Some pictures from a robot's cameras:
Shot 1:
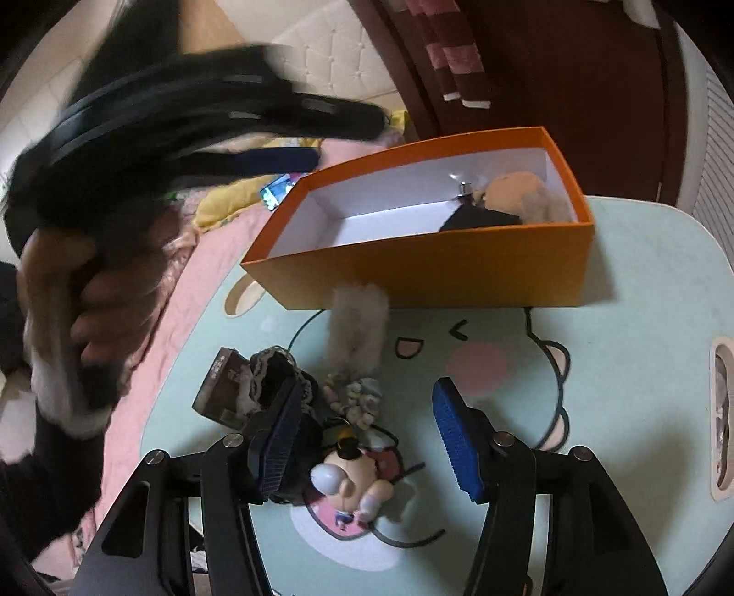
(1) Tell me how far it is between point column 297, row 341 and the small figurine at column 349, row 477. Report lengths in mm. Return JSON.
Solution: {"result_mm": 139}
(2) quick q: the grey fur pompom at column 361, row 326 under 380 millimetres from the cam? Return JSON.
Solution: {"result": true}
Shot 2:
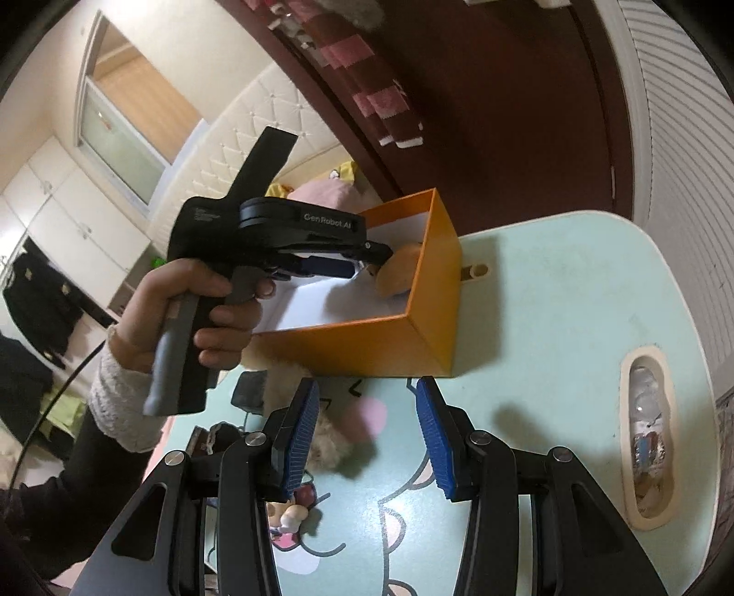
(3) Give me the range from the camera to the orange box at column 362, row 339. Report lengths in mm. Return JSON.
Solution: {"result_mm": 173}
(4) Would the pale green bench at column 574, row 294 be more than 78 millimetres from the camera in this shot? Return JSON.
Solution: {"result": true}
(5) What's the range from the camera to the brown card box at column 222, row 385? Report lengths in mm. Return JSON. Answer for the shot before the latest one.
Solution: {"result_mm": 180}
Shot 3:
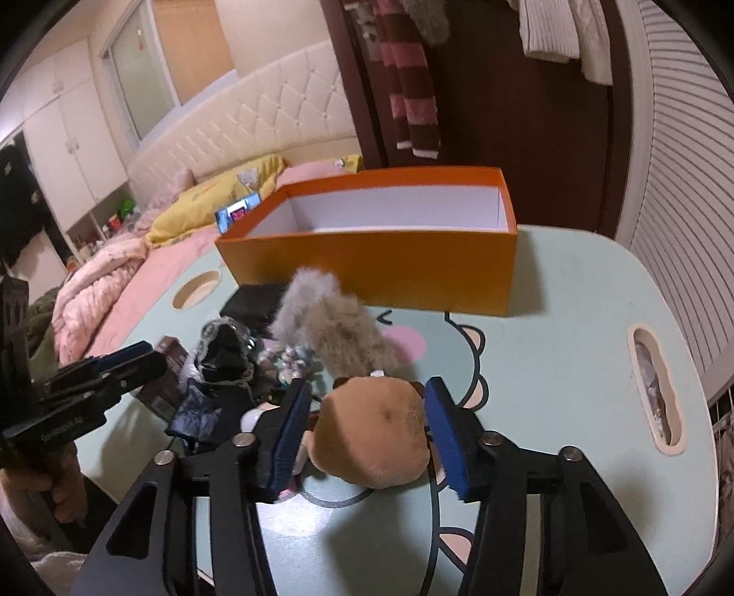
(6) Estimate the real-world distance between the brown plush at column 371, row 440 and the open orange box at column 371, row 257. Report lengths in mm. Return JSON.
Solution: {"result_mm": 114}
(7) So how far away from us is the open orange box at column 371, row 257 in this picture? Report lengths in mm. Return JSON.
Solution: {"result_mm": 180}
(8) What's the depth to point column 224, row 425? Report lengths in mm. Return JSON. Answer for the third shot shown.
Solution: {"result_mm": 127}
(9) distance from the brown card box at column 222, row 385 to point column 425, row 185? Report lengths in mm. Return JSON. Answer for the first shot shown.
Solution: {"result_mm": 244}
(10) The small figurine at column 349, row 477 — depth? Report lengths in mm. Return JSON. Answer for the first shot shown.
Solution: {"result_mm": 119}
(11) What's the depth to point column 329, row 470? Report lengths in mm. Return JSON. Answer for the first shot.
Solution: {"result_mm": 123}
